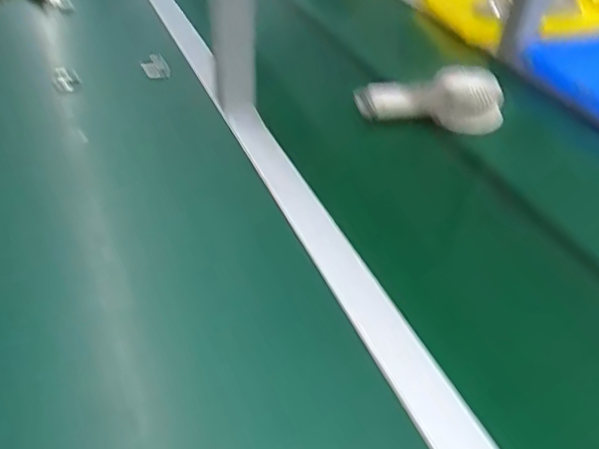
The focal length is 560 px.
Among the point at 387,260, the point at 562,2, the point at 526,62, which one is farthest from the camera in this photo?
the point at 562,2

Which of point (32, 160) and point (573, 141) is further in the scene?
point (32, 160)

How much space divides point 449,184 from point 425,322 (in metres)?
0.252

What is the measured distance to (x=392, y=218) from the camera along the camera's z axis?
87.0cm

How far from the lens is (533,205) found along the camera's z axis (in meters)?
0.913

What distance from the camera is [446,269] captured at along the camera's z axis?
94.3cm

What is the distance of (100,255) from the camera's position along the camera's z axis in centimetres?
113.4

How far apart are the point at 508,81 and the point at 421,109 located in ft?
0.694

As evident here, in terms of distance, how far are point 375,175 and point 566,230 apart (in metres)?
0.365

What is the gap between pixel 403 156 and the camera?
795 millimetres

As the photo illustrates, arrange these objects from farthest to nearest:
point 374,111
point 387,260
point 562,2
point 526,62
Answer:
point 562,2 > point 387,260 > point 526,62 > point 374,111

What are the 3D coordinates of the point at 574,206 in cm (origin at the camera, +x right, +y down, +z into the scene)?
(44.3, -3.0, 92.3)

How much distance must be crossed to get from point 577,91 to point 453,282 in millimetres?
347

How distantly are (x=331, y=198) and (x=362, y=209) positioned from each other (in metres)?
0.058

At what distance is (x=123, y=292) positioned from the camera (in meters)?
1.167

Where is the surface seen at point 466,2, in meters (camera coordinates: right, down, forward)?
(0.295, -0.392, 1.002)

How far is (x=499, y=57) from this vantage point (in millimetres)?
829

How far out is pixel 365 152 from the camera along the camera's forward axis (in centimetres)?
76.3

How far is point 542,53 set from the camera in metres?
0.827

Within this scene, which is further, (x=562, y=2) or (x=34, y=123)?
(x=562, y=2)

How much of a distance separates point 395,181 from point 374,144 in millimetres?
89

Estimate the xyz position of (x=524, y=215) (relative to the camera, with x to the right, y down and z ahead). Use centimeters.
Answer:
(36.2, -1.4, 91.7)

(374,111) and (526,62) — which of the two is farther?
(526,62)
